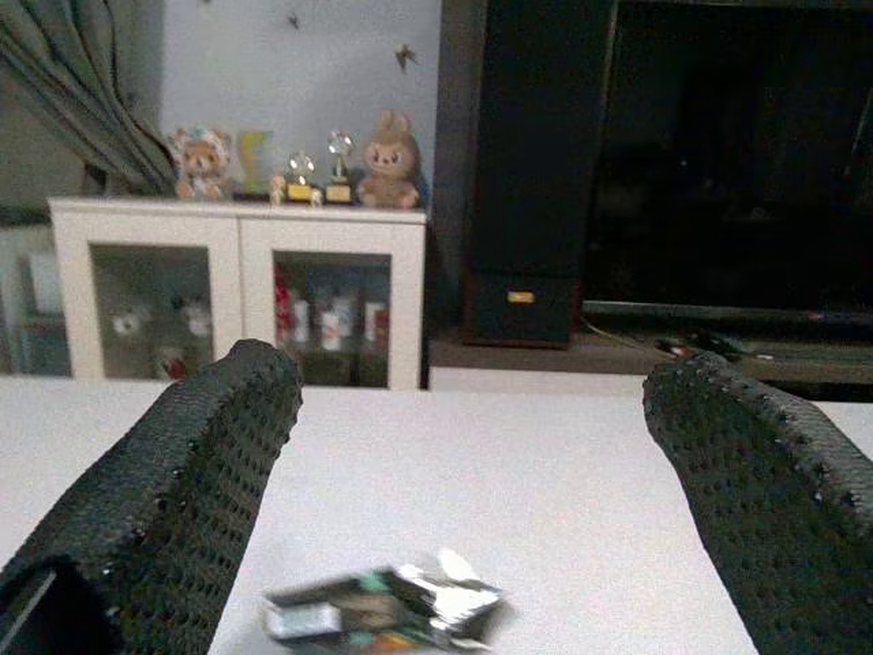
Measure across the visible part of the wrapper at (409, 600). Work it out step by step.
True size ≈ 13.6 cm
Edges: (263, 603), (503, 599)
Size in pixels = sqrt((503 - 263)^2 + (603 - 599)^2) = 240 px
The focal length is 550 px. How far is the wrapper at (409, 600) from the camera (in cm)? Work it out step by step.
Distance from the camera = focal length * true size / size in pixels = 550 * 13.6 / 240 = 31.2 cm
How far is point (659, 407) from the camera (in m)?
0.102
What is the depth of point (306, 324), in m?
1.112
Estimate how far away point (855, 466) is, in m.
0.065
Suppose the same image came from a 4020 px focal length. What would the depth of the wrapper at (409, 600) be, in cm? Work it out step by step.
Distance from the camera = focal length * true size / size in pixels = 4020 * 13.6 / 240 = 227.8 cm
